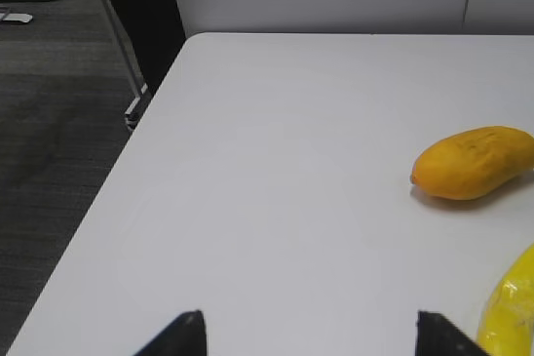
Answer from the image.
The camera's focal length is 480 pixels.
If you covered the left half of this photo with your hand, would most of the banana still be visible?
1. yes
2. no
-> 1
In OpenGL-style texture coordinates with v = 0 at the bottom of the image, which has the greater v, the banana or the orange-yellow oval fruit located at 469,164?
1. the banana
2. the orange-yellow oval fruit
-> 2
